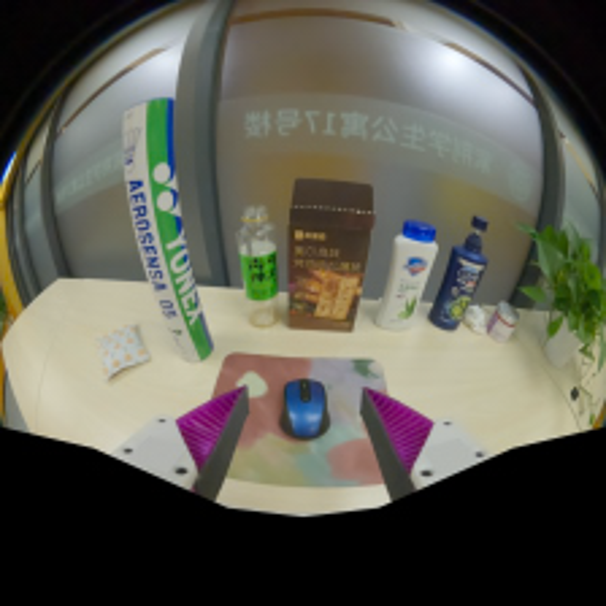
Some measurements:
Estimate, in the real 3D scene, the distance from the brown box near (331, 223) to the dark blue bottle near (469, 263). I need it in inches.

10.2

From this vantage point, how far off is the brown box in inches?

12.1

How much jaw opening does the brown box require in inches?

4.3

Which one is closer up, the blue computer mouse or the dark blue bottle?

blue computer mouse

